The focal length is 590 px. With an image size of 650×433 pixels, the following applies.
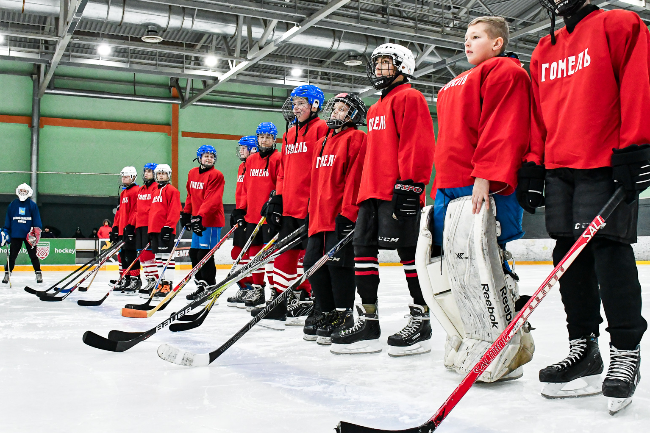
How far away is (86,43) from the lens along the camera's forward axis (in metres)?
12.3

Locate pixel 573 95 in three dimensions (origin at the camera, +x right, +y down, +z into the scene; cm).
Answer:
(76, -37, 178)

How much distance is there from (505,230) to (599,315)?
0.41 meters

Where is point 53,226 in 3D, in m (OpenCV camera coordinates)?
(-6.34, 0.22, 13.86)

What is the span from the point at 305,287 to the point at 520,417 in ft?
7.77

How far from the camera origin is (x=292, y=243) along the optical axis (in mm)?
3461

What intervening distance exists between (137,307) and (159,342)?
3.80 feet

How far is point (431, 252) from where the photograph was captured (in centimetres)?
220

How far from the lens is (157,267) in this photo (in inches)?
225

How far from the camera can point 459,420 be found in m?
1.54

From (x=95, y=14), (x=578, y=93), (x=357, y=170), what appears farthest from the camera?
(x=95, y=14)

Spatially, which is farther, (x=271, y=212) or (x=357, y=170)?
(x=271, y=212)

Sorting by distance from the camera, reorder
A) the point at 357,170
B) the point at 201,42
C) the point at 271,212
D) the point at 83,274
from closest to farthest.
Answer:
the point at 357,170 → the point at 271,212 → the point at 83,274 → the point at 201,42

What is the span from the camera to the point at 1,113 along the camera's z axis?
14012 mm

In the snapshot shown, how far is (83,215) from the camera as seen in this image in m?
14.0

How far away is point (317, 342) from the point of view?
9.43ft

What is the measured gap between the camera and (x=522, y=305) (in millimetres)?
2155

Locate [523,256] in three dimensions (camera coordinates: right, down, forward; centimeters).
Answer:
(504, 100, 1492)

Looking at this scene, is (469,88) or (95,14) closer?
(469,88)

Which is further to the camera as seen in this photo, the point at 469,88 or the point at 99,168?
the point at 99,168

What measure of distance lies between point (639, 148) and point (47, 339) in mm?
2803

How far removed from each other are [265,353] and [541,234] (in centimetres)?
1463

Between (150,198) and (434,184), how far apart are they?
4623 mm
